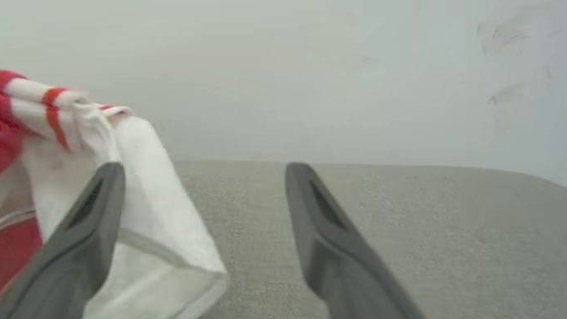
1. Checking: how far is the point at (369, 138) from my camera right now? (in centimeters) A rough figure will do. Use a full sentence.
The range from the camera to the point at (369, 138) is 66 centimeters.
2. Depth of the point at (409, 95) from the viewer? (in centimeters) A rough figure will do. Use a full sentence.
Looking through the camera, the point at (409, 95) is about 64 centimeters away.
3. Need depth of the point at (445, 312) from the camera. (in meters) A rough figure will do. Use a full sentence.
The point at (445, 312) appears at a camera distance of 0.28 meters.
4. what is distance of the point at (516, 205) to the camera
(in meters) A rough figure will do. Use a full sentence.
The point at (516, 205) appears at a camera distance of 0.42 meters.
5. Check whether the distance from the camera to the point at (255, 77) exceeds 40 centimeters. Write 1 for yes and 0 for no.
1
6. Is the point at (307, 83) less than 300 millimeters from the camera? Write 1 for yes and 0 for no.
0
